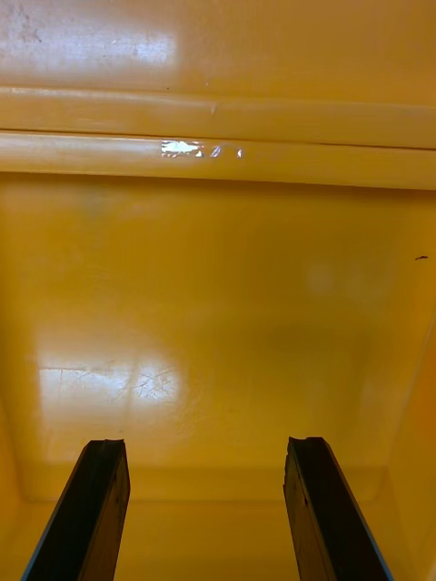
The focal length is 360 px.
Of the point at (54, 122) and the point at (390, 308), the camera is closer to the point at (54, 122).
Between the point at (32, 478) and the point at (153, 247), the more distant from the lens is the point at (32, 478).
Looking at the point at (32, 285) and the point at (276, 148), the one further back is the point at (32, 285).
The point at (315, 232) has a depth from the camera of 0.215 m.
A string stretched from the point at (54, 122) to the point at (276, 148) would measure 0.084 m.
